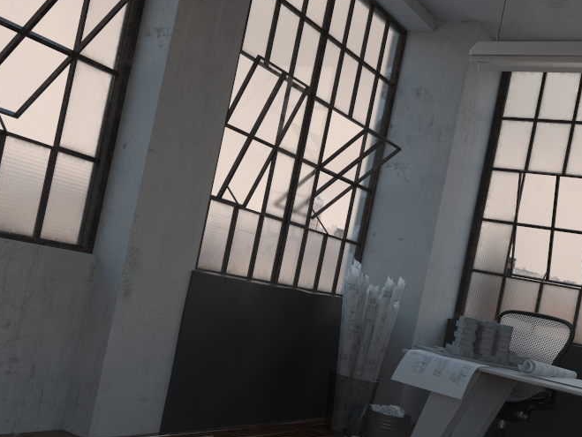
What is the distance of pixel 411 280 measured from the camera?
6.27 m

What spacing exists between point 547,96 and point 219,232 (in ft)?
11.4

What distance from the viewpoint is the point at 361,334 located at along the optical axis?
5493 millimetres

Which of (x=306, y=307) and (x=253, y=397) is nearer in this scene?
(x=253, y=397)

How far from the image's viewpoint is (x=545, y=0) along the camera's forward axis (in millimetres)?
5762

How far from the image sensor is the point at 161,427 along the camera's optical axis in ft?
13.7

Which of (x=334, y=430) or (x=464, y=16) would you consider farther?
(x=464, y=16)

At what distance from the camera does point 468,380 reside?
4.28m

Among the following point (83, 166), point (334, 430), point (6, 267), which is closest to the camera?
point (6, 267)

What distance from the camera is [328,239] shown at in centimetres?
605

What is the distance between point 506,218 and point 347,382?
2378 mm

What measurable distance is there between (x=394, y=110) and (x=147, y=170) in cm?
323

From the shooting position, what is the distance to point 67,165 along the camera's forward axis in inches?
147

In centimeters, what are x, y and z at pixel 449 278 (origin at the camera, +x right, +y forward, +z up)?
(133, 668, -51)

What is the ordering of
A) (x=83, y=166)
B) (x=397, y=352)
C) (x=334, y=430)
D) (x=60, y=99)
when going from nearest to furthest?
(x=83, y=166), (x=334, y=430), (x=397, y=352), (x=60, y=99)

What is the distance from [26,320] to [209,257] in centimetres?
147

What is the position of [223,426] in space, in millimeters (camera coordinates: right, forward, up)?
(-405, 4679, -1262)

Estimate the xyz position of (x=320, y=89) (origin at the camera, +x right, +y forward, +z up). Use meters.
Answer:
(0.20, 5.64, 0.92)

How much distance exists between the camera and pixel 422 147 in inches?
252

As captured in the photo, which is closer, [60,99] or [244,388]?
[244,388]

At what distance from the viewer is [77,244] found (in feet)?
12.6

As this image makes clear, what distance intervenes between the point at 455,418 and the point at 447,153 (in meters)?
2.40

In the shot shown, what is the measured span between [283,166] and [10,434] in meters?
2.61
